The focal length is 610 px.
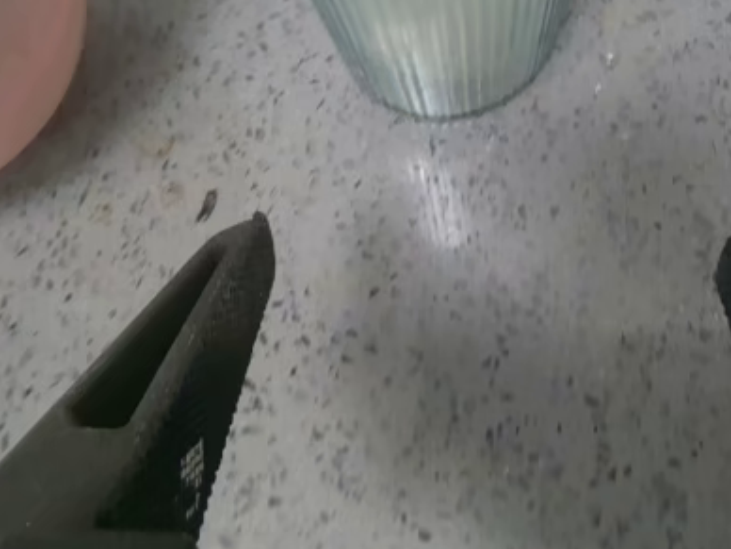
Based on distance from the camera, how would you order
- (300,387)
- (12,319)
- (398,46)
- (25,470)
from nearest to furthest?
(25,470) < (398,46) < (300,387) < (12,319)

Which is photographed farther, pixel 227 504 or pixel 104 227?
pixel 104 227

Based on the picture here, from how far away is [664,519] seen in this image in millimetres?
148

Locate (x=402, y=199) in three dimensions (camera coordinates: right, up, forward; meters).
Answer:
(0.012, 0.023, 0.187)

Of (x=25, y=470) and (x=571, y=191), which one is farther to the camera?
(x=571, y=191)

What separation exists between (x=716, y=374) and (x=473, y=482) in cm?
7.2

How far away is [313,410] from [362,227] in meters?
0.055

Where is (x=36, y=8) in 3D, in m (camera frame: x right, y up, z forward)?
(-0.082, 0.067, 0.164)

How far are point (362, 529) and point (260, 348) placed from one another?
58 millimetres

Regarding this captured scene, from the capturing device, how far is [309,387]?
176 millimetres

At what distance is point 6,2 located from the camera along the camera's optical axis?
6.07 inches

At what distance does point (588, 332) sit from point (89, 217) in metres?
0.158

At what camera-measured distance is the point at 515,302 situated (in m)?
0.171

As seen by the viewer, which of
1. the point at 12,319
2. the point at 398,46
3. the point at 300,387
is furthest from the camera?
the point at 12,319

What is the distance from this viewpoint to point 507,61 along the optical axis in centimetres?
16.6

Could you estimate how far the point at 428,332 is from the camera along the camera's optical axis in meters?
0.174

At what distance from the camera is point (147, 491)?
7.7 cm

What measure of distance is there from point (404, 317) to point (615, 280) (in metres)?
0.061

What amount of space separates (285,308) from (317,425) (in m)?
0.035

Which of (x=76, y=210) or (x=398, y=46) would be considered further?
(x=76, y=210)

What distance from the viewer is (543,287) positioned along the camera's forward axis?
0.171 metres

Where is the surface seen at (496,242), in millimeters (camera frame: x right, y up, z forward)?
(39, 9, 177)

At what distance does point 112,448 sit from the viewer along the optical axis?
0.252ft
